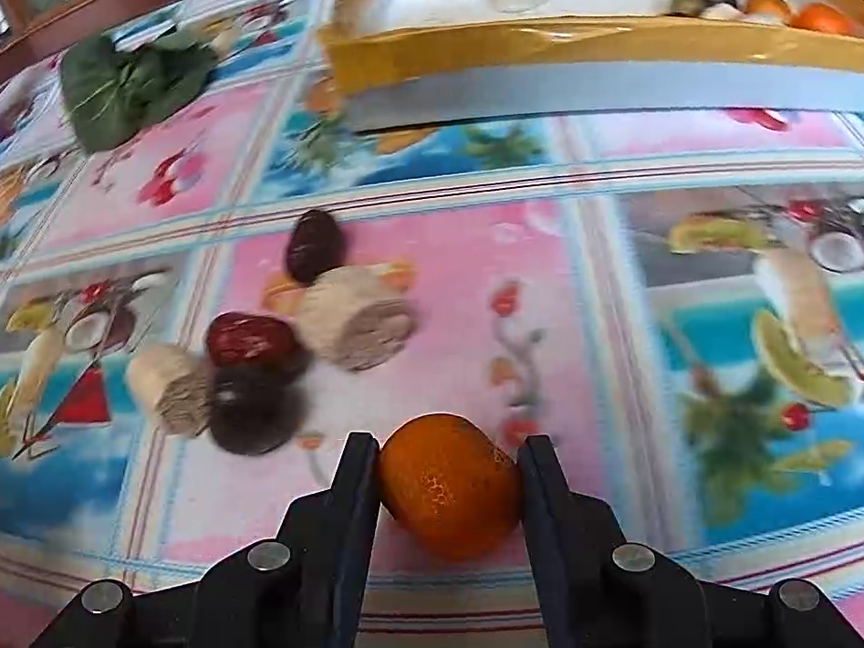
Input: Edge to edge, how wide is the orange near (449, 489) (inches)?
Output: 1.3 inches
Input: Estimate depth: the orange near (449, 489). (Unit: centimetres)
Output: 10.5 centimetres
